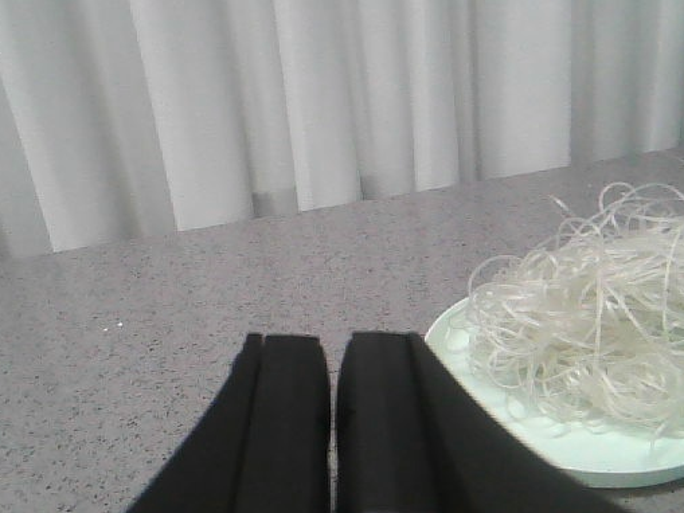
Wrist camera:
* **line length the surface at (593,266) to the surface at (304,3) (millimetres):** 399
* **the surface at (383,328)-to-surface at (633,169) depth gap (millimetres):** 225
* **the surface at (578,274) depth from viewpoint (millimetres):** 378
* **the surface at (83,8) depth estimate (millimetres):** 639
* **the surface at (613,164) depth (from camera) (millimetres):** 735
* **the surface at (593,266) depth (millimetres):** 382
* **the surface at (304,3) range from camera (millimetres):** 633
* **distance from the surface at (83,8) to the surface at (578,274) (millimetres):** 531
